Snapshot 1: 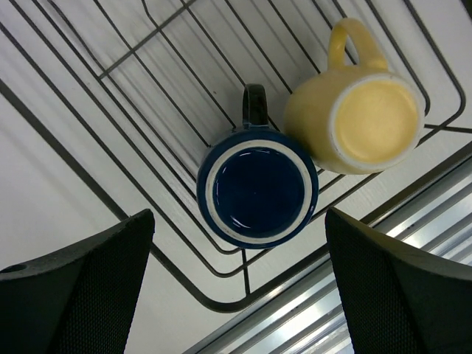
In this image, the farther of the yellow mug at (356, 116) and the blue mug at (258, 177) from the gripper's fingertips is the yellow mug.
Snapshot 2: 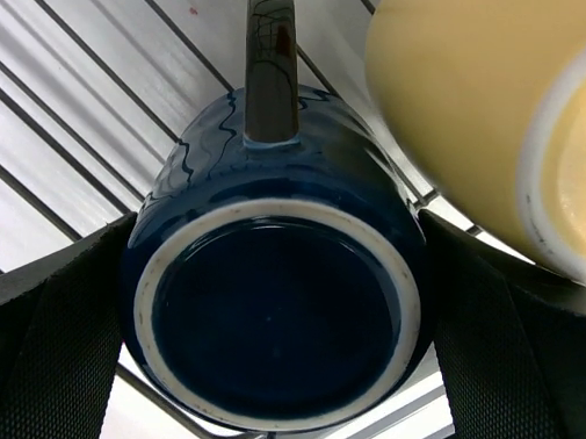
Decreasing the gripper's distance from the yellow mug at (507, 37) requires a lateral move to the right.
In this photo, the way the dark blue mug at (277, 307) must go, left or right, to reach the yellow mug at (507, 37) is right.
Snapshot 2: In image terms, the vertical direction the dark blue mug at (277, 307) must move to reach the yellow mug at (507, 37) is up.
